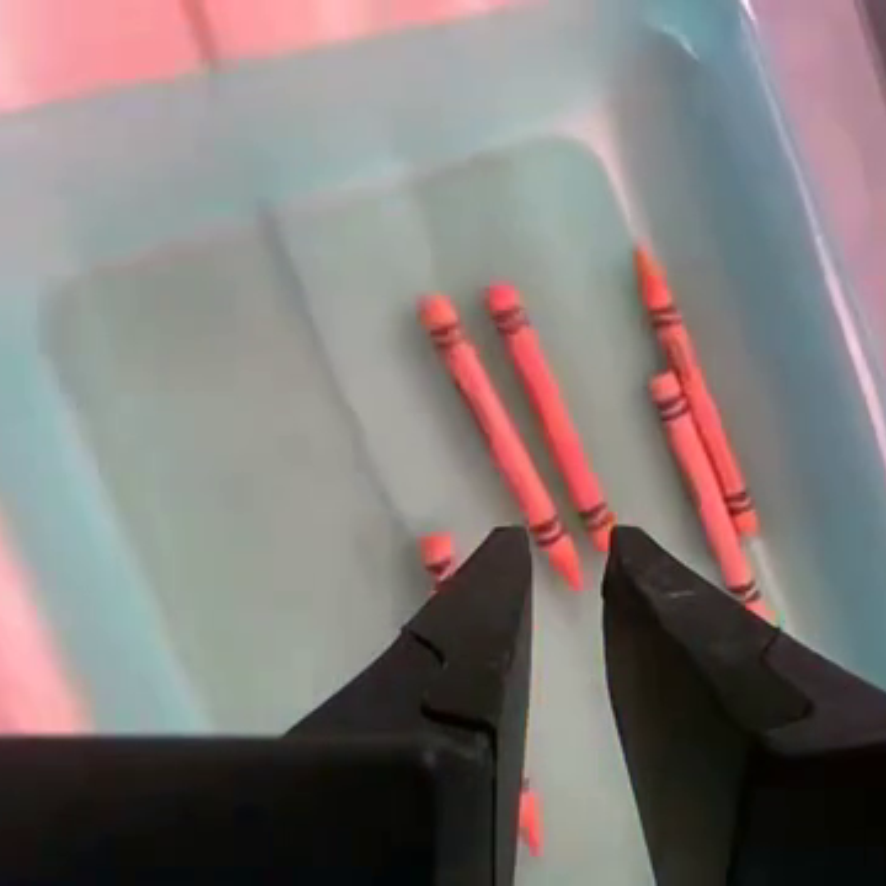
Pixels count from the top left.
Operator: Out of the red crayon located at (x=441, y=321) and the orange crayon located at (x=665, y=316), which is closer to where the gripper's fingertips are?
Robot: the red crayon
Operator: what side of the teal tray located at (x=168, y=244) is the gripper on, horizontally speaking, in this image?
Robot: right
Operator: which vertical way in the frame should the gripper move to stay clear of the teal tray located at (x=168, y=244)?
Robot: down
